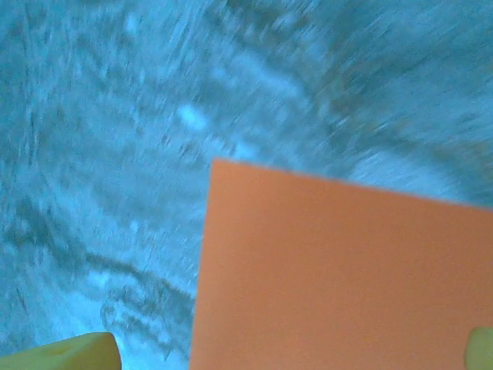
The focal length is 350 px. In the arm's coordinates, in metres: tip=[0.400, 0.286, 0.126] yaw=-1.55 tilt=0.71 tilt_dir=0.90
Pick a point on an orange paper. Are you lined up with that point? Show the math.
Orange paper: pixel (343, 292)
Spot straight below the gripper: (408, 277)
Offset right in the picture ≈ -0.037 m
Offset up in the picture ≈ -0.011 m
Picture right, in the arm's axes = (cos(yaw), sin(yaw)) = (cos(-1.55), sin(-1.55)) = (0.021, -1.000)
Picture up, in the arm's axes = (-sin(yaw), cos(yaw)) = (1.000, 0.021)
Move = offset right × picture right + offset up × picture up = -0.037 × (0.021, -1.000) + (-0.011) × (1.000, 0.021) = (-0.012, 0.037) m
Target = tip + move = (0.400, 0.286) + (-0.012, 0.037) = (0.388, 0.323) m
Length of the move = √((-0.012)² + 0.037²) = 0.039 m
Lined up (within 0.02 m)? 0.039 ≥ 0.02, so no
